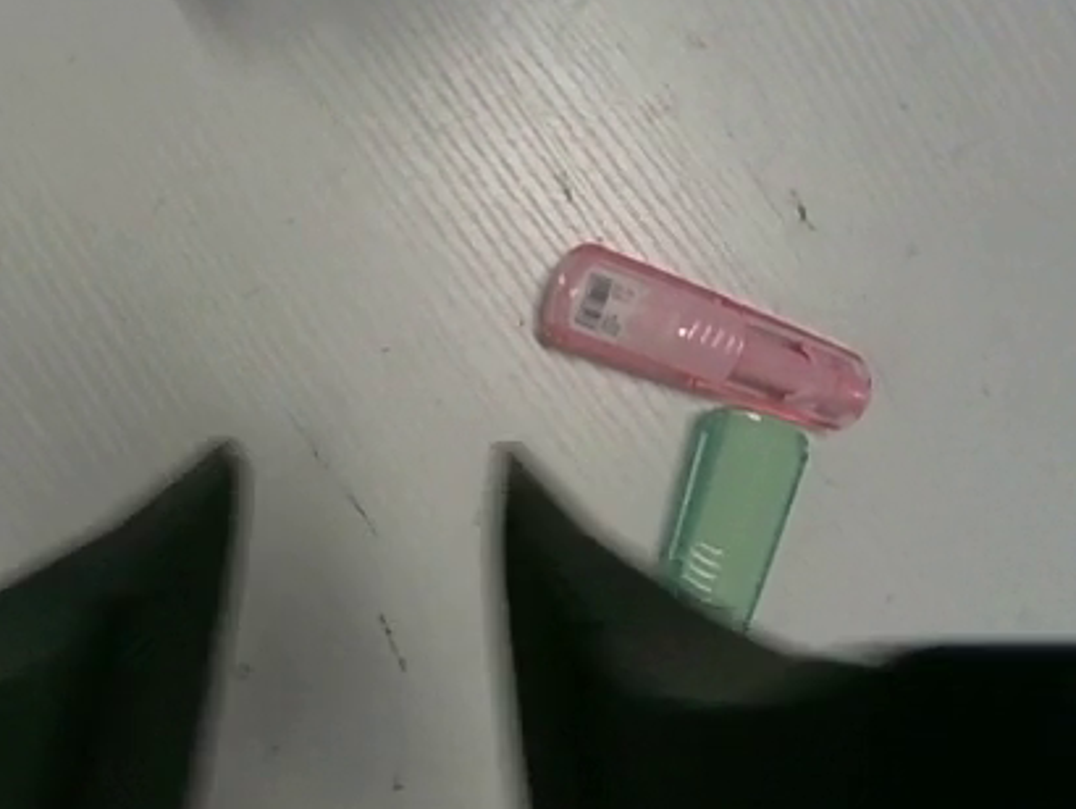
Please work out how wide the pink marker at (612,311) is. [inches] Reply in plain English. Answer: The physical width of the pink marker at (612,311) comes out to 1 in.
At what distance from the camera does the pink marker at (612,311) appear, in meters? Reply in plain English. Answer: Measured from the camera, the pink marker at (612,311) is 0.25 m away.
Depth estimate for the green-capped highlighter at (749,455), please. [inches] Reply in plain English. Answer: The range from the camera to the green-capped highlighter at (749,455) is 10 in.
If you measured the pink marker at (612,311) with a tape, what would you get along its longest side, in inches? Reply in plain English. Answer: End to end, the pink marker at (612,311) spans about 3 in.
